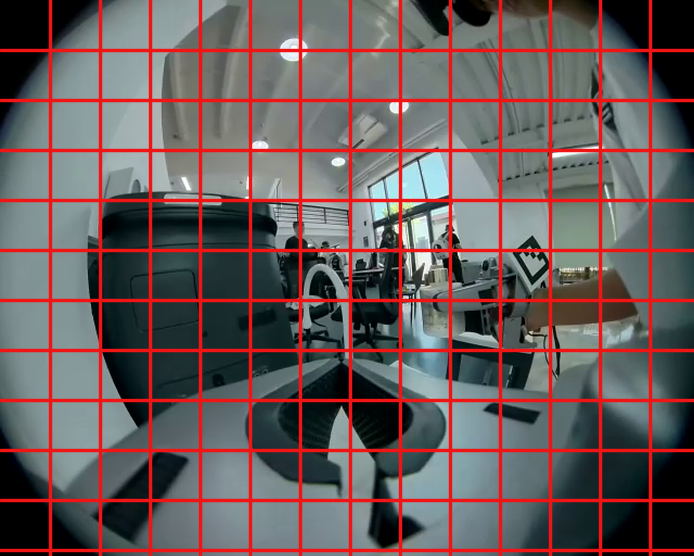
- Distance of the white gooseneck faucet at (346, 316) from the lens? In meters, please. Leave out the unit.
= 0.22
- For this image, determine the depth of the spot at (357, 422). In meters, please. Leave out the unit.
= 0.08
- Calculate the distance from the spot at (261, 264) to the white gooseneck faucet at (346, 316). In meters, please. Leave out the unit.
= 0.29
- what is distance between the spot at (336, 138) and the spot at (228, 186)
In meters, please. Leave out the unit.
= 3.67
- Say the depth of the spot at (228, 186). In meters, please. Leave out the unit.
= 4.05
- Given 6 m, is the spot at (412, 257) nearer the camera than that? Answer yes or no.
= Yes
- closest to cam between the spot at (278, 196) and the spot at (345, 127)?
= spot at (345, 127)
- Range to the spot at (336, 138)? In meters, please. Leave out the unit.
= 4.19
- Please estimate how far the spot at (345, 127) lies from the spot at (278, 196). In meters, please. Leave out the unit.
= 2.96
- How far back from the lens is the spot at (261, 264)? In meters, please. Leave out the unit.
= 0.40
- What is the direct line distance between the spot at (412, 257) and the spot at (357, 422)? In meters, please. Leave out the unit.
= 4.96
